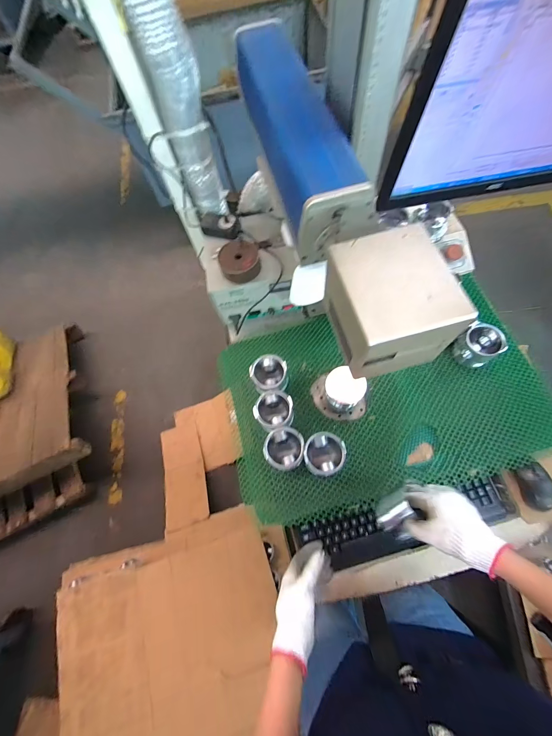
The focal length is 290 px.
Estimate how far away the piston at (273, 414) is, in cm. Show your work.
Edges: (268, 391), (268, 432)
True size ≈ 8.6 cm
Size in the image = 432 - 391 = 41 px
Depth = focal length × true size / size in the image = 290 × 8.6 / 41 = 60.8 cm
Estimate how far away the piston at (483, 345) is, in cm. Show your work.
Edges: (460, 364), (499, 328)
True size ≈ 11.6 cm
Size in the image = √((499 - 460)² + (364 - 328)²) = 53 px
Depth = focal length × true size / size in the image = 290 × 11.6 / 53 = 63.5 cm
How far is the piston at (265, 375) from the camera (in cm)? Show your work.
Edges: (248, 372), (287, 372)
True size ≈ 8.6 cm
Size in the image = 287 - 248 = 39 px
Depth = focal length × true size / size in the image = 290 × 8.6 / 39 = 63.9 cm
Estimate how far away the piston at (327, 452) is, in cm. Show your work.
Edges: (325, 431), (325, 477)
True size ≈ 8.8 cm
Size in the image = 477 - 431 = 46 px
Depth = focal length × true size / size in the image = 290 × 8.8 / 46 = 55.5 cm
